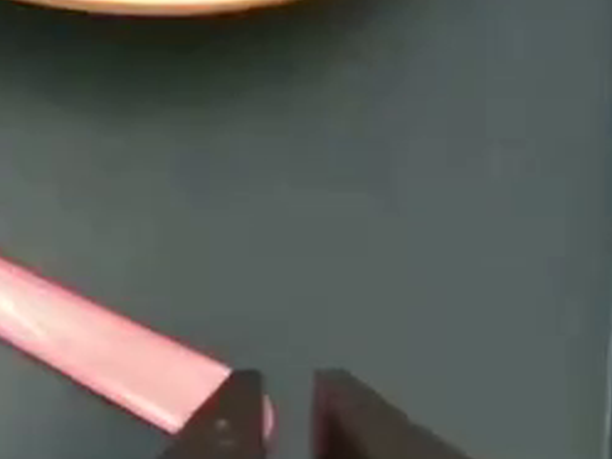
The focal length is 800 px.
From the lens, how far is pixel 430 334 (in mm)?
195

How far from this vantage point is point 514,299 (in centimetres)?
20.4

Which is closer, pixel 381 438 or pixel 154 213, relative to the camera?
pixel 381 438

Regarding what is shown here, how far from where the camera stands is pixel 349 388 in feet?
0.31

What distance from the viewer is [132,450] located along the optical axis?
16.9 cm

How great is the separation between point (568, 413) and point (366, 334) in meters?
0.05

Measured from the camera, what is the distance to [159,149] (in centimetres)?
18.9

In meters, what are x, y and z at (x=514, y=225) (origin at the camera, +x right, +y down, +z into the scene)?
(0.052, -0.001, 0.210)

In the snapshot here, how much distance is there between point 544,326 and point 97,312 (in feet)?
0.36

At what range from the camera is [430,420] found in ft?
0.62

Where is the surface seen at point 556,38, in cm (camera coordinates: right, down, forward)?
(6.7, -5.2, 22.9)

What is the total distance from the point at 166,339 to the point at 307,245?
42 mm

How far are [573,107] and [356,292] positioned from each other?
0.08 m

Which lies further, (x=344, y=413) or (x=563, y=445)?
(x=563, y=445)

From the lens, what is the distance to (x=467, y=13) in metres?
0.22

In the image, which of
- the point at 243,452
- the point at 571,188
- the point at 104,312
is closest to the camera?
the point at 243,452

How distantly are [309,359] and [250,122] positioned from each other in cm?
5.9

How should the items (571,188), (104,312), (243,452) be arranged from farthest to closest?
(571,188) → (104,312) → (243,452)

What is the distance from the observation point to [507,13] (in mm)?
226

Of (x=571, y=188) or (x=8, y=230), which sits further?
(x=571, y=188)

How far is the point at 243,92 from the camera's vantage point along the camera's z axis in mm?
199

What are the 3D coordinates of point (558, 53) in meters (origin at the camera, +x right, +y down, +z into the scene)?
(0.067, -0.047, 0.227)
